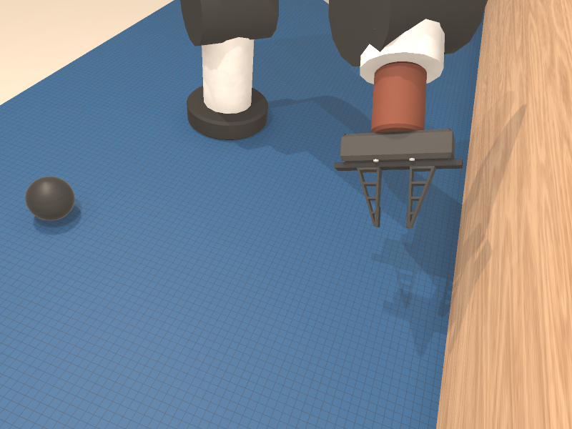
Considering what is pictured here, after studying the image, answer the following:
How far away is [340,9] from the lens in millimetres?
466

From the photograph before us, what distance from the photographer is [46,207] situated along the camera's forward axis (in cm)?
56.1

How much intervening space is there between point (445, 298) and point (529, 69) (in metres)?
0.29

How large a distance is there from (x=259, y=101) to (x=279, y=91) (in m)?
0.11

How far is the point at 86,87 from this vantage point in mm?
835

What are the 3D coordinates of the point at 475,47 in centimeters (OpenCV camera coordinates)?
(46.8, -41.4, 113.3)

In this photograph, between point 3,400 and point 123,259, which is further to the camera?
point 123,259

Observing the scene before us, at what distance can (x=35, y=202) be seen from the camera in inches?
21.99

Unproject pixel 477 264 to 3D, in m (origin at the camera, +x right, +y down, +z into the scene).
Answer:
(0.207, 0.053, 0.492)

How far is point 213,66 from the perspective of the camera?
0.70 metres

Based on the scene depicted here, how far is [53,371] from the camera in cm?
45.5

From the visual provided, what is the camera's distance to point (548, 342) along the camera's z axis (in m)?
0.27

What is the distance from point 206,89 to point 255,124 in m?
0.10

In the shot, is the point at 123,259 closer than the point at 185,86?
Yes

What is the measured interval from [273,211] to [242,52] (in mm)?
248

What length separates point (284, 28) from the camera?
1.11 meters

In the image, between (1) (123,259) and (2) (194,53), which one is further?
(2) (194,53)

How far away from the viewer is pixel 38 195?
558 millimetres

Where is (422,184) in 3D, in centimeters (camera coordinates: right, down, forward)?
(12.8, -2.8, 43.1)

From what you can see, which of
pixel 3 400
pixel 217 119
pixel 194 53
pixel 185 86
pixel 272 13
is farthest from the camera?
pixel 194 53

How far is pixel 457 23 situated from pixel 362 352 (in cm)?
35.1

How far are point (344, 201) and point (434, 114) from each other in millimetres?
334

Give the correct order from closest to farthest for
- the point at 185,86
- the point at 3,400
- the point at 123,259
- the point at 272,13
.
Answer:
the point at 3,400
the point at 123,259
the point at 272,13
the point at 185,86
